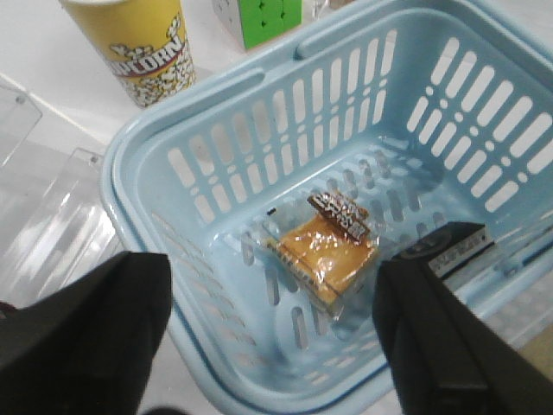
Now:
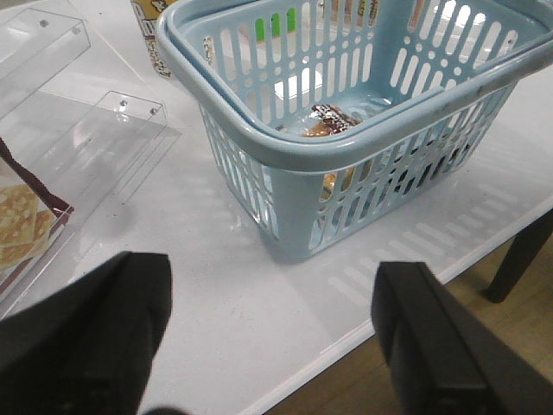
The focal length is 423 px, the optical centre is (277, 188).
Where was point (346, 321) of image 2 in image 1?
out of view
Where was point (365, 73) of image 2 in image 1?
[377, 116]
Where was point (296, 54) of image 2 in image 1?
[289, 128]
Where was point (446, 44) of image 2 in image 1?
[478, 114]
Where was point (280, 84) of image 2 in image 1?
[270, 156]
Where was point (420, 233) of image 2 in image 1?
hidden
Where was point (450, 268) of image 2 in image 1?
hidden
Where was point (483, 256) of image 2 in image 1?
hidden
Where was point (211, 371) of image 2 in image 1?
out of view
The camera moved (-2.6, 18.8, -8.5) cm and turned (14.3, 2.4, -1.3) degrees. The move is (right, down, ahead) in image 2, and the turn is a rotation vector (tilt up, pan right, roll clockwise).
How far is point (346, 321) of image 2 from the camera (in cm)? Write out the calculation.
Match in image 1: out of view, so can't triangulate
Depth by eye ≈ 37.2 cm
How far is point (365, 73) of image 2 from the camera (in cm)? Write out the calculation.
Match in image 1: (377, 116)
Lens distortion: small
Corrected for the turn = (377, 116) rotated by (-14.3, -2.4, 1.3) degrees = (358, 225)
Disparity in y = 225 − 73 = 152 px
Pixels from centre = 225 − 188 = 37 px
Depth = (focal length × move down − pixels from centre × move ahead) / disparity = (423 × 18.8 − 37 × (-8.5)) / 152 = (7952.4 − (-314.5)) / 152 = 8266.9 / 152 = 54.4 cm
